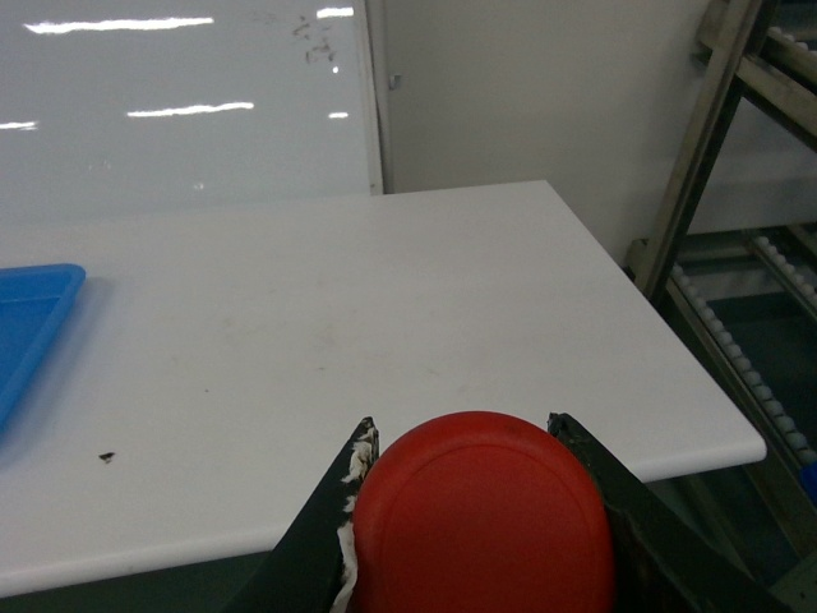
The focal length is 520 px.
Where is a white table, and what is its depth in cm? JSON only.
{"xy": [383, 295], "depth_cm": 56.3}
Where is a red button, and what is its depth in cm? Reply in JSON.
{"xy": [478, 516], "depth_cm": 6.9}
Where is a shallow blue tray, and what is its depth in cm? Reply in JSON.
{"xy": [26, 319], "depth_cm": 53.0}
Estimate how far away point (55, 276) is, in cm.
54.6
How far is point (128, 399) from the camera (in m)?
0.46
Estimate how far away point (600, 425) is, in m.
0.44
